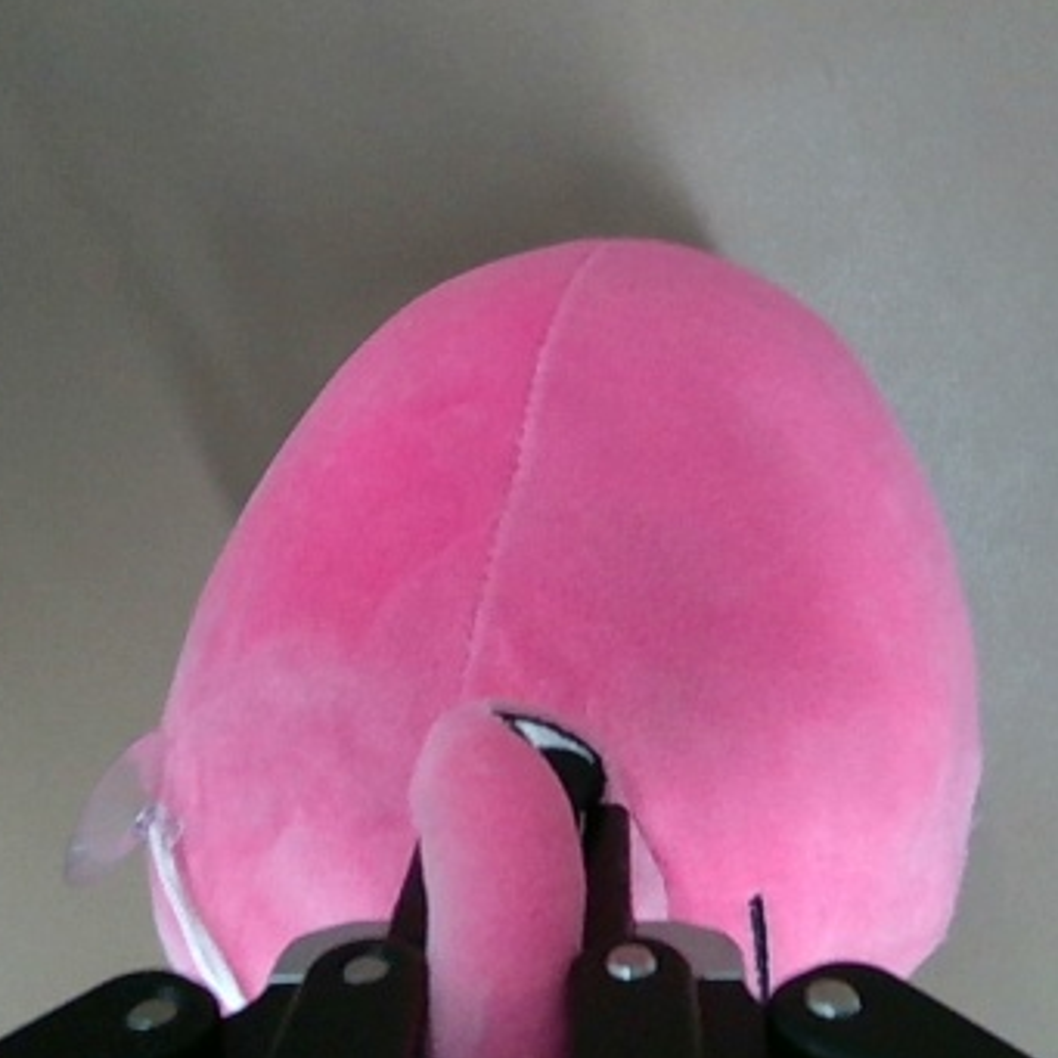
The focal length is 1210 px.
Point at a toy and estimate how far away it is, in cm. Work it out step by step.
Pixel: (603, 497)
Edges: (270, 473), (920, 961)
Apparent span = √((920 − 270)² + (961 − 473)²) = 813 px
Physical span ≈ 13.5 cm
Distance = focal length × physical span ÷ apparent span = 1210 × 13.5 ÷ 813 = 20.1 cm
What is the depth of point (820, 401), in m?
0.213
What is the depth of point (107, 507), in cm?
38.5
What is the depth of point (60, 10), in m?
0.364
